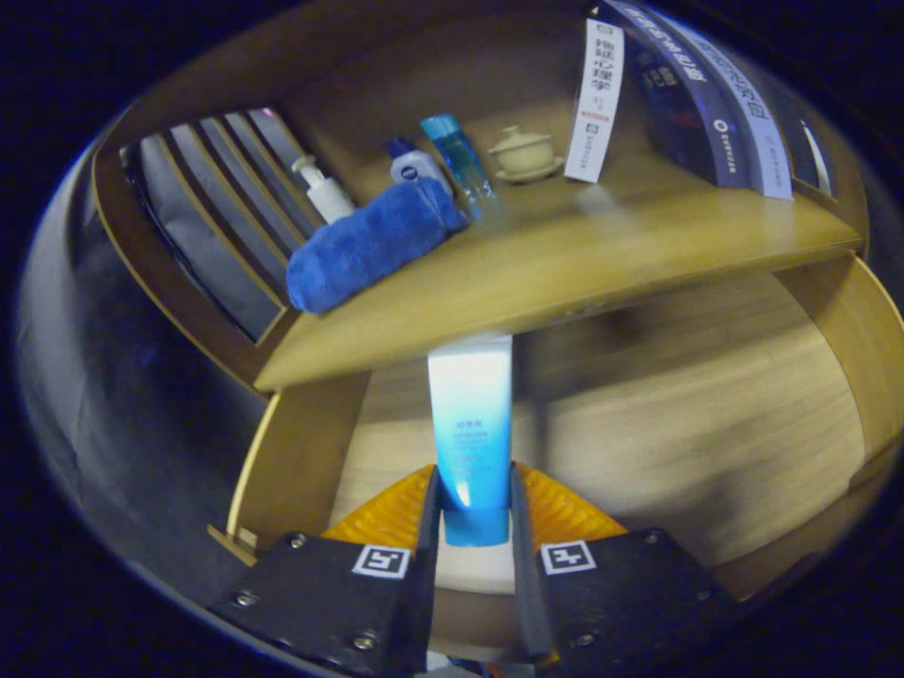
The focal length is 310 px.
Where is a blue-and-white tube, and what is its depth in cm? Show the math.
Location: (469, 424)
Opposite edges: (434, 440), (510, 440)
Size in pixels = 510 - 434 = 76 px
Physical size ≈ 3.4 cm
Distance from the camera = focal length × physical size / size in pixels = 310 × 3.4 / 76 = 13.9 cm
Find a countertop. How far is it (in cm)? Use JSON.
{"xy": [581, 273], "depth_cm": 15.8}
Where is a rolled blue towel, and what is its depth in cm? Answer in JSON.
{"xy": [370, 244], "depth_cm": 22.6}
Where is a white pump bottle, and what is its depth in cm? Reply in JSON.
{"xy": [324, 191], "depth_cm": 31.7}
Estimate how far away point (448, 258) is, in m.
0.237
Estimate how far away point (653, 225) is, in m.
0.166
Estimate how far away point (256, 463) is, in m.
0.189
